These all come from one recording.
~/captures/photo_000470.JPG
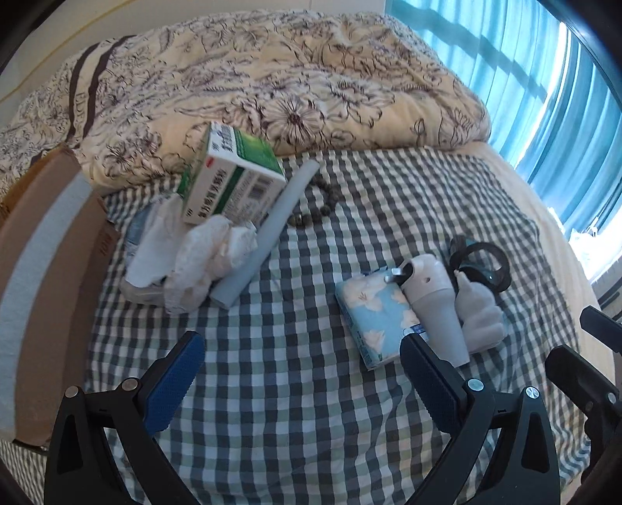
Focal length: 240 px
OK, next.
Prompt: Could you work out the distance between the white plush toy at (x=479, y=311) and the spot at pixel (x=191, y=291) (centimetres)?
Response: 23.7 centimetres

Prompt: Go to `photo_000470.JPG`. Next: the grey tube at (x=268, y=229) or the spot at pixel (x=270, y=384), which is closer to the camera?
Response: the spot at pixel (x=270, y=384)

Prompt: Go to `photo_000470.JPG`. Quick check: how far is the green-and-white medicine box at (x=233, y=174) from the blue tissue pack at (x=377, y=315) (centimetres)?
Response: 16.1 centimetres

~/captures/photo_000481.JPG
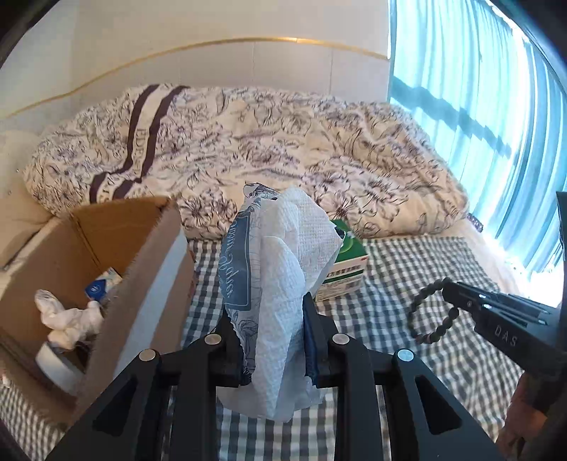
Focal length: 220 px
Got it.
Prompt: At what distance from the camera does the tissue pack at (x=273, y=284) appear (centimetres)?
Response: 8.5 centimetres

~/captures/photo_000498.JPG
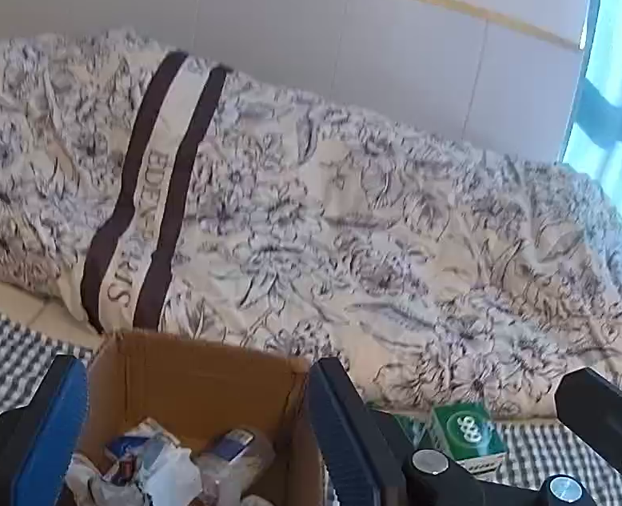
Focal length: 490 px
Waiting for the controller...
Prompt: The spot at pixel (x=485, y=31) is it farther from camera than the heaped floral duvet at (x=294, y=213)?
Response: yes

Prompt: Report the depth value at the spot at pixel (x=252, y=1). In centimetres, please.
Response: 120.2 centimetres

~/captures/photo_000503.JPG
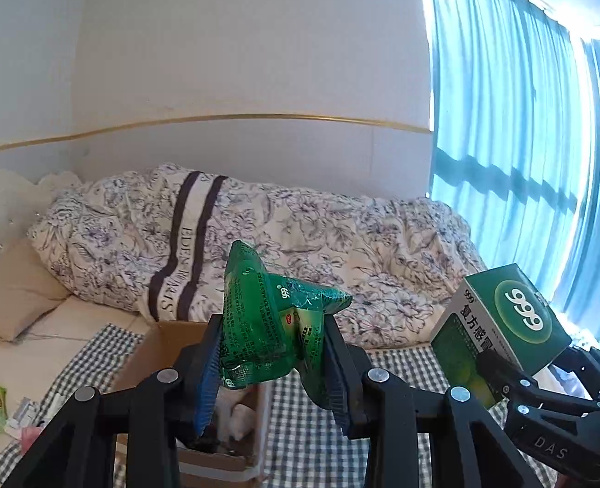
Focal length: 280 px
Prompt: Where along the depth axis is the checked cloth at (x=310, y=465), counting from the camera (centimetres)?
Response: 36.8 centimetres

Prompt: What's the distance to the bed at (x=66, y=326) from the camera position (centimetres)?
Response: 59.6 centimetres

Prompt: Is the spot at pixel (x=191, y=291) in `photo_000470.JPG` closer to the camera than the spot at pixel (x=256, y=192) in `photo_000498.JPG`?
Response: yes

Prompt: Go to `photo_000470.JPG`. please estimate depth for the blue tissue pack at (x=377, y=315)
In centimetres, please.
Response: 17.3 centimetres

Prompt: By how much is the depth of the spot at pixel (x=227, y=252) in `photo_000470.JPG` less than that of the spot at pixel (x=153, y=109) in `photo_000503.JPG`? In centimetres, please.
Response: 106.9 centimetres

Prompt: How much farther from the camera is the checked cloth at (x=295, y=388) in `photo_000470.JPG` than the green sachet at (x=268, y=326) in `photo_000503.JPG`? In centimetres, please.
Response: 6.2 centimetres

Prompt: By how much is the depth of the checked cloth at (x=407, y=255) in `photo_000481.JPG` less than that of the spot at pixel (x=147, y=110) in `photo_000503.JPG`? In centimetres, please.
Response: 86.5 centimetres

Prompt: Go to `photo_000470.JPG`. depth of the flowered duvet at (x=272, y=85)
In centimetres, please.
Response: 30.2 centimetres

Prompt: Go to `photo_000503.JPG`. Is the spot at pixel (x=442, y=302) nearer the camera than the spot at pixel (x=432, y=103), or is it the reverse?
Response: the spot at pixel (x=442, y=302)

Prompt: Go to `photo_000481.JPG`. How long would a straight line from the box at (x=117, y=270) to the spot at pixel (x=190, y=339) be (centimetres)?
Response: 20.2 centimetres

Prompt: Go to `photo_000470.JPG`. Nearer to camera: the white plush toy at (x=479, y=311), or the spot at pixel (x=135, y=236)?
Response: the white plush toy at (x=479, y=311)

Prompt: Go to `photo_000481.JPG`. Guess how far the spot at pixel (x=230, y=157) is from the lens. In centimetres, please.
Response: 52.5 centimetres

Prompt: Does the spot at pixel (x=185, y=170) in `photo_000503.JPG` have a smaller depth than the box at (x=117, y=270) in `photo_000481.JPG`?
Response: no

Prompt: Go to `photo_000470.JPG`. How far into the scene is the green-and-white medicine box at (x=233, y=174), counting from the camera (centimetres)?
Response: 18.5 centimetres

